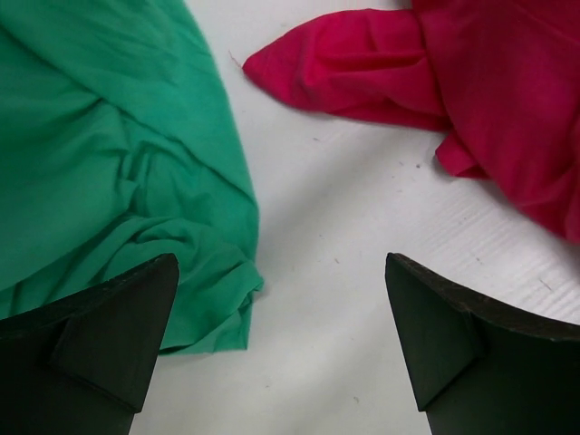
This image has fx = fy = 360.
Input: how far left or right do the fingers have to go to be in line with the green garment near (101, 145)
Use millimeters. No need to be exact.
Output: It's 133 millimeters left.
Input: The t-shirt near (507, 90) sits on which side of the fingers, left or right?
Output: The t-shirt near (507, 90)? right.
